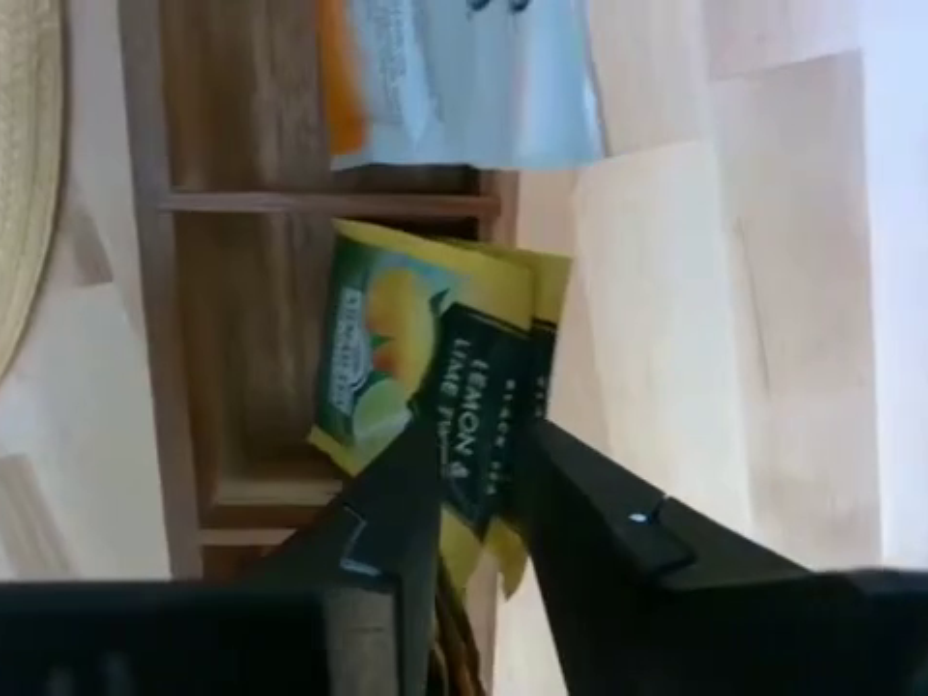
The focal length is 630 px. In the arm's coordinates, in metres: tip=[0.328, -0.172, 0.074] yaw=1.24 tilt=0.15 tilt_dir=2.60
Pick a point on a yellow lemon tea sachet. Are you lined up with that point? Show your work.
Yellow lemon tea sachet: at (428, 300)
Spot straight below the gripper: (485, 431)
Error right in the image ≈ -0.010 m
Error up in the image ≈ 0.022 m
Image right, in the arm's axes = (cos(yaw), sin(yaw)) = (cos(1.24), sin(1.24)) = (0.325, 0.946)
Image up, in the arm's axes = (-sin(yaw), cos(yaw)) = (-0.946, 0.325)
Move = error right * image right + error up * image up = -0.010 * (0.325, 0.946) + 0.022 * (-0.946, 0.325) = (-0.024, -0.002) m
Target = tip + move = (0.328, -0.172) + (-0.024, -0.002) = (0.304, -0.174) m
Distance to move = sqrt((-0.024)^2 + (-0.002)^2) = 0.024 m
Lined up (within 0.02 m)? 0.024 >= 0.02, so no
